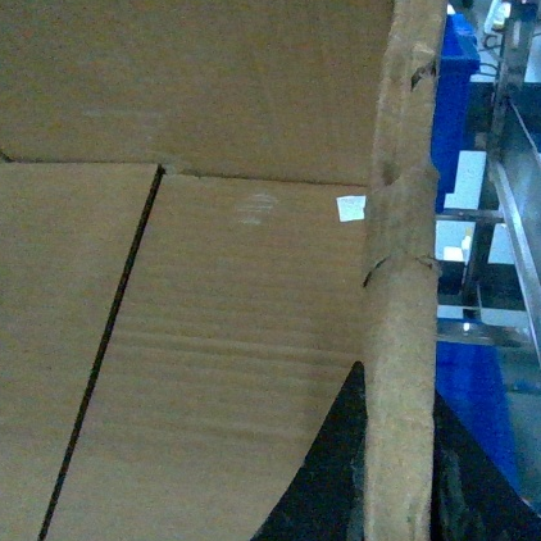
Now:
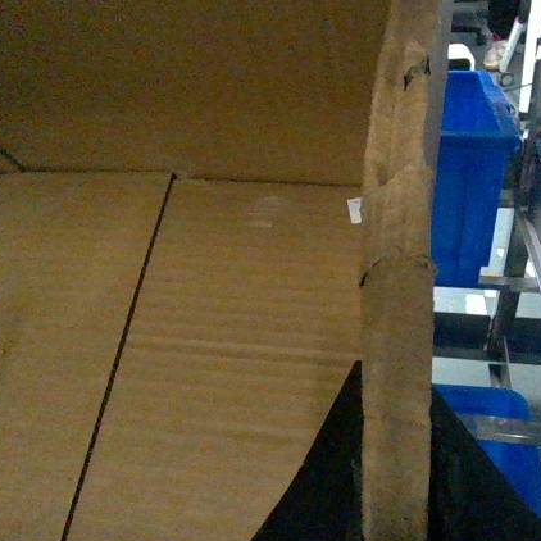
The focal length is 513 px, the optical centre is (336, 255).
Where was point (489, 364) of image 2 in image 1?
[463, 309]
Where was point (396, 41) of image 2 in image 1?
moved
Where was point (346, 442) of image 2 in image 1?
on the gripper
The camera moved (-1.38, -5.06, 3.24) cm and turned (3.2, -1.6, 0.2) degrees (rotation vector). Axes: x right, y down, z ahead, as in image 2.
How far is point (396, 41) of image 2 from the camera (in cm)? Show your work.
In image 1: it moved, so can't triangulate
Depth by eye ~ 8.3 cm
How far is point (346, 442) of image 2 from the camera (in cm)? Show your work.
In image 1: it moves with the camera, so can't triangulate
Depth by eye ~ 7.3 cm
